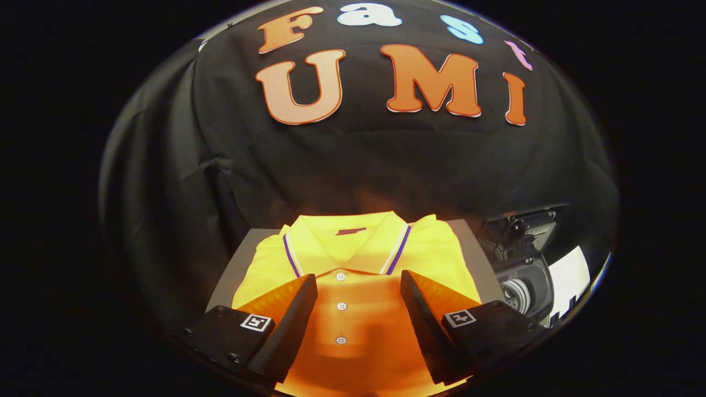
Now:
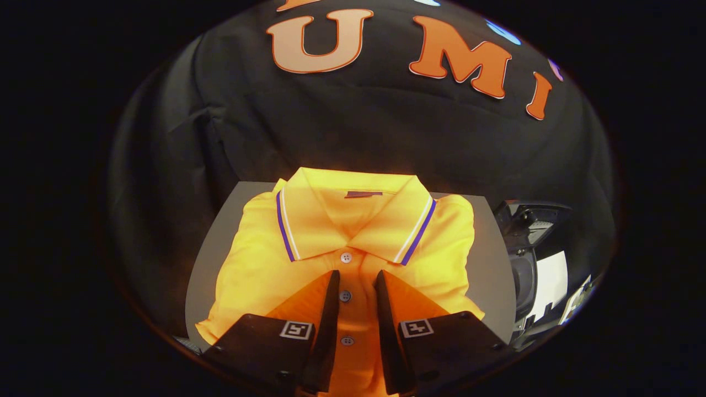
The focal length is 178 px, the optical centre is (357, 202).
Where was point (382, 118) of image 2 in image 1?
[373, 160]
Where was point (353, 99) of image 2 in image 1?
[344, 146]
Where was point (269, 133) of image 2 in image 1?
[274, 182]
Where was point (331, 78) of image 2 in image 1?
[322, 128]
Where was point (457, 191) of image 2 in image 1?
[459, 217]
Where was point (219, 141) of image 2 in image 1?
[228, 190]
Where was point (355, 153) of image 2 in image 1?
[355, 196]
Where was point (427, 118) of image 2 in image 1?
[414, 154]
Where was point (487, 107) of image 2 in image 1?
[468, 129]
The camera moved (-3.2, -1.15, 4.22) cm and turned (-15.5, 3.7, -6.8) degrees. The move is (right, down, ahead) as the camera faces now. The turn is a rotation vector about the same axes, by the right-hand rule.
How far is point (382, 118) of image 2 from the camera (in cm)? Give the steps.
In image 1: (373, 160)
Lens distortion: too large to triangulate
Estimated depth ≈ 52.2 cm
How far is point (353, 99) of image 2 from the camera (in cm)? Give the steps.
In image 1: (344, 146)
Lens distortion: too large to triangulate
Estimated depth ≈ 47.0 cm
